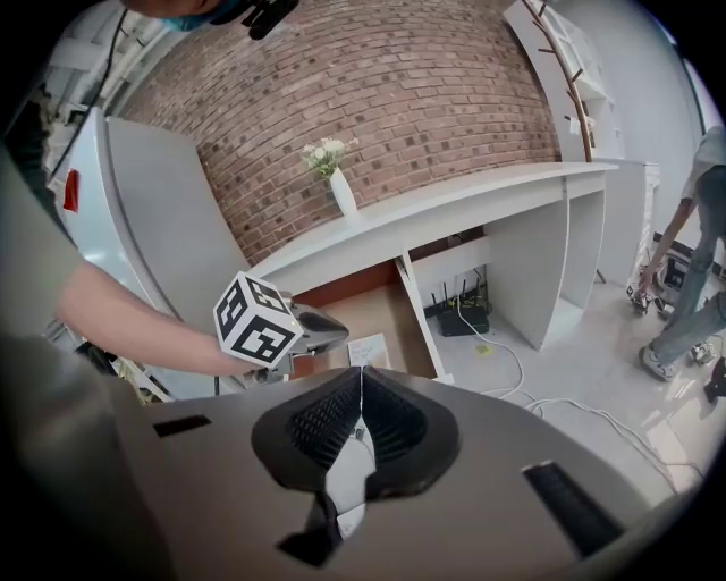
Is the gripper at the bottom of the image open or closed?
The gripper appears to be closed.
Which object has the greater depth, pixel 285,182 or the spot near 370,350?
Pixel 285,182
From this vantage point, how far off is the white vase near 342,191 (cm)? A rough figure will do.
Approximately 65cm
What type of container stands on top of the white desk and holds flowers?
Vase
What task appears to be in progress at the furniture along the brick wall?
Manipulating an open drawer
